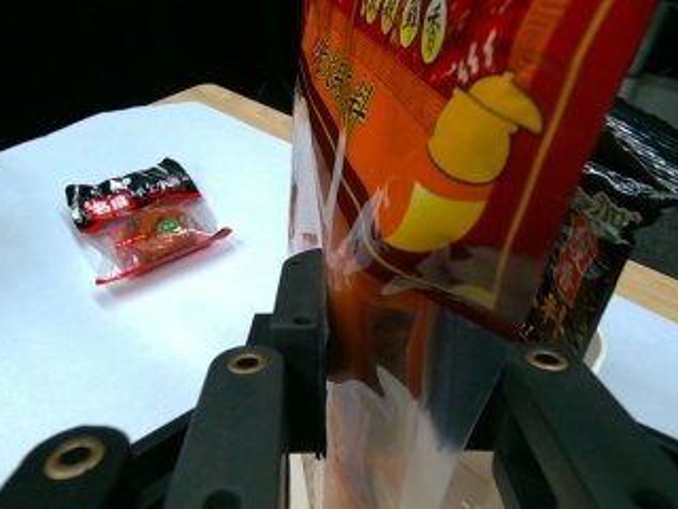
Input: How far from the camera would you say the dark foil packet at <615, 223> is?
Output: 0.138m
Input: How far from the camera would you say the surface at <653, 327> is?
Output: 0.344m
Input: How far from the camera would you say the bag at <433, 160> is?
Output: 0.056m
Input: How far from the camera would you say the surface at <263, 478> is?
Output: 0.050m
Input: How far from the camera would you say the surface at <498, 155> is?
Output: 0.047m
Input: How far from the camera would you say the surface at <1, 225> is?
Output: 0.438m
